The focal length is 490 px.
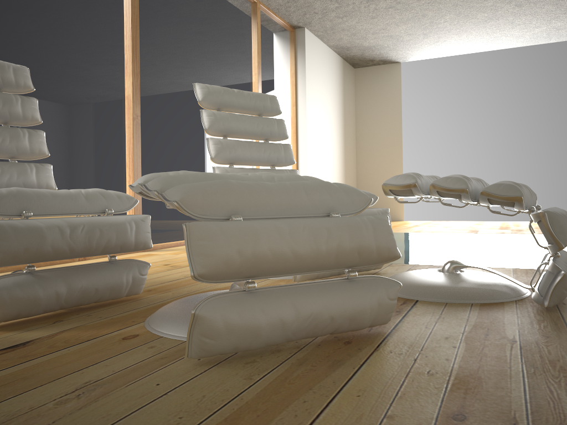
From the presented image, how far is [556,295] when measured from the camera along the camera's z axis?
1442 mm

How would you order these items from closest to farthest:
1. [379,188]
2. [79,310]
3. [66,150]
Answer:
[79,310]
[66,150]
[379,188]

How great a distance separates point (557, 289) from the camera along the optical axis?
56.6 inches

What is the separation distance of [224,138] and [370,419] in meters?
1.99

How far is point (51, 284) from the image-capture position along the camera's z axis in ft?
4.75

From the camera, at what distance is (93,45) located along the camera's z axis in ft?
10.2

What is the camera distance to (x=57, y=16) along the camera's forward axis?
2.86 m

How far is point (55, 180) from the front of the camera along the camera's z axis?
2.82 m

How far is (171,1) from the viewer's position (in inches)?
151

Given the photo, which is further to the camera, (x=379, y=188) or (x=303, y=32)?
(x=379, y=188)

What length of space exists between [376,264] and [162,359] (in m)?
0.57

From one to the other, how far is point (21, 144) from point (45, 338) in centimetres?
107

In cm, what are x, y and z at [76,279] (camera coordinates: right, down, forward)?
(-64, 25, 152)

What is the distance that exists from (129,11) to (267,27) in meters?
2.23

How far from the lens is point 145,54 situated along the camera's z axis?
354 centimetres

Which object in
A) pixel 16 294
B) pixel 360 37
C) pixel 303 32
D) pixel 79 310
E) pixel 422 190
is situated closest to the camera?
pixel 16 294

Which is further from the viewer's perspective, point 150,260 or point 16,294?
point 150,260

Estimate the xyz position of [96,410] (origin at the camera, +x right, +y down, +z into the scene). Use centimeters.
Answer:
(-31, 35, 81)

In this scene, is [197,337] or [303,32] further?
[303,32]

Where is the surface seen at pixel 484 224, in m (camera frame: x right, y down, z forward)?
(2.57, 0.34, 6.27)

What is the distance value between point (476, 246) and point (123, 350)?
2.87 metres

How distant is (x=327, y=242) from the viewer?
114 cm

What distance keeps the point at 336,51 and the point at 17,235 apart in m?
6.19
